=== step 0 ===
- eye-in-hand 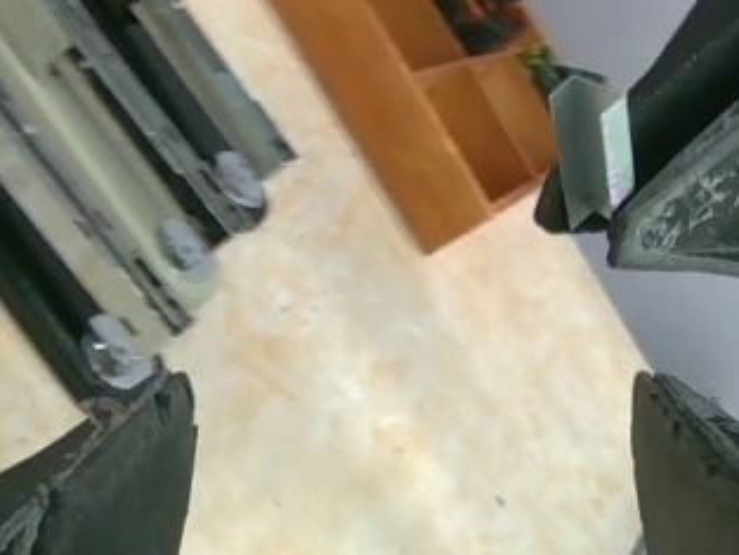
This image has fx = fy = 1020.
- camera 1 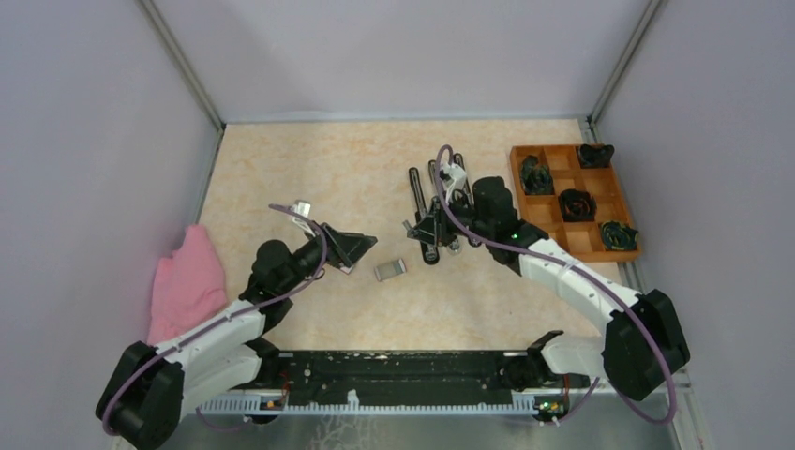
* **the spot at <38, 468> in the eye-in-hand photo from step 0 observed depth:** 10.7 centimetres.
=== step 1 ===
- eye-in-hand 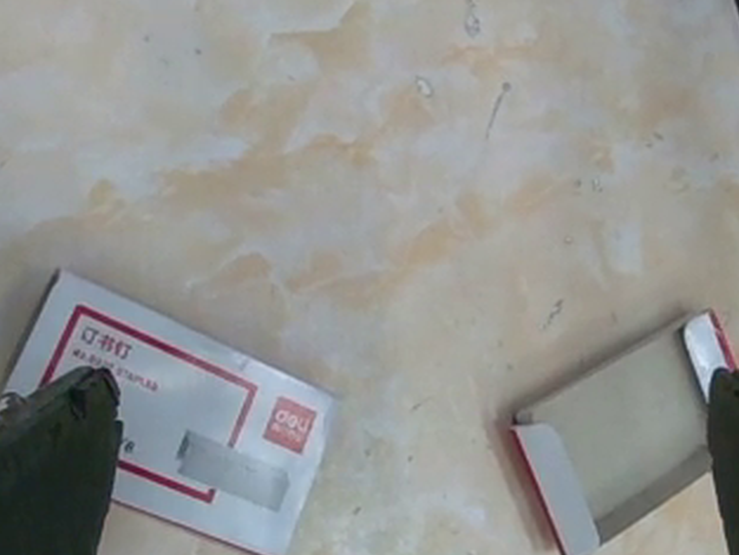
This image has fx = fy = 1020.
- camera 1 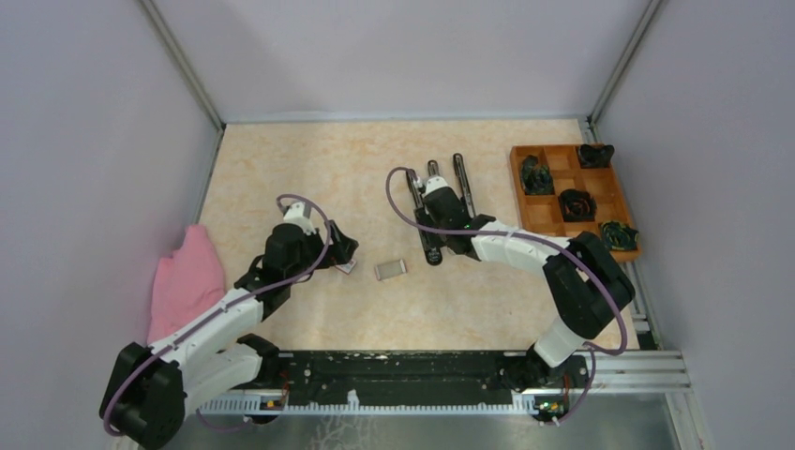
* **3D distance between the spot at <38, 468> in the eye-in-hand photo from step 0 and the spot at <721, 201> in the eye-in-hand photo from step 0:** 15.3 centimetres.
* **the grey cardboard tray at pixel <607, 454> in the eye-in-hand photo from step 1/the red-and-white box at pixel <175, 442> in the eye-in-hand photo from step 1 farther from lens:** The grey cardboard tray.
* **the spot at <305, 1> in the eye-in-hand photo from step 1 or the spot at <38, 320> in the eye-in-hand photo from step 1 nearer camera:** The spot at <38, 320> in the eye-in-hand photo from step 1.
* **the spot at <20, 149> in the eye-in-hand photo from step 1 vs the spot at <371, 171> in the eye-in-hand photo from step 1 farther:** The spot at <371, 171> in the eye-in-hand photo from step 1.
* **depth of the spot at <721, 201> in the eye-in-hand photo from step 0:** 21.0 centimetres.
